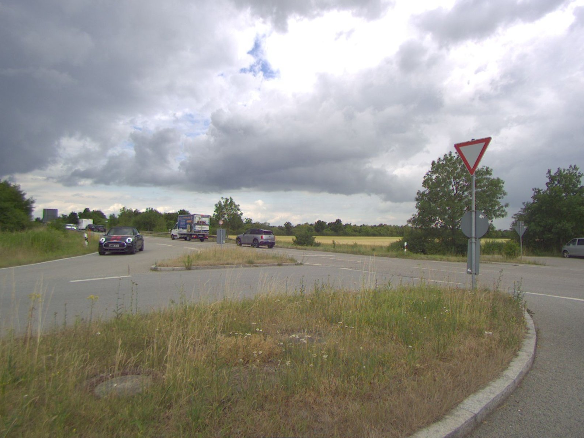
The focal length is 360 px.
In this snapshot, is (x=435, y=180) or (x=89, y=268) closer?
(x=89, y=268)

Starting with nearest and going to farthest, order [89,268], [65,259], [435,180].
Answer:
[89,268] < [65,259] < [435,180]

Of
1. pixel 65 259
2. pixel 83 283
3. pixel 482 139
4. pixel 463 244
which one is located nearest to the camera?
pixel 482 139

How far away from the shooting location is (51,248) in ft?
63.7

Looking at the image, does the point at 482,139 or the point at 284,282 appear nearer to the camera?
the point at 482,139

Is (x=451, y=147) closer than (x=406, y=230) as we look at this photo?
Yes

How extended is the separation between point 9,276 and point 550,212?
4566cm

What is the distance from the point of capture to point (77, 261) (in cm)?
1386

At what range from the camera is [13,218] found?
30893 mm

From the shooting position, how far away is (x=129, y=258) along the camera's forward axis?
1470 centimetres

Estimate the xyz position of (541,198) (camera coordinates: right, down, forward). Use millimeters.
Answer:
(26161, -2094, 38195)

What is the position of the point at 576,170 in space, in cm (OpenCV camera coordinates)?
(3024, -494, 3875)

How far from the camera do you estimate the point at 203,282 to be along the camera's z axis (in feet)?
29.6

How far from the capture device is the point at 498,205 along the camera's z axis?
30037mm

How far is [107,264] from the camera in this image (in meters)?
12.6

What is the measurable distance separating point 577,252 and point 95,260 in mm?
40488

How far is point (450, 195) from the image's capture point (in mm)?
31087

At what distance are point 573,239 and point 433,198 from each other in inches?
604

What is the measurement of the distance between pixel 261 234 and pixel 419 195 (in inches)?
569

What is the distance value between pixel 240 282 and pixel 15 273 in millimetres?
6925

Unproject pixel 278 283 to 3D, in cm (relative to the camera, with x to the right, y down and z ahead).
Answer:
(-34, 157, 914)

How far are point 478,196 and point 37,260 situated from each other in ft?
96.0

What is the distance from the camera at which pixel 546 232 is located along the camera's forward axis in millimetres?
37249
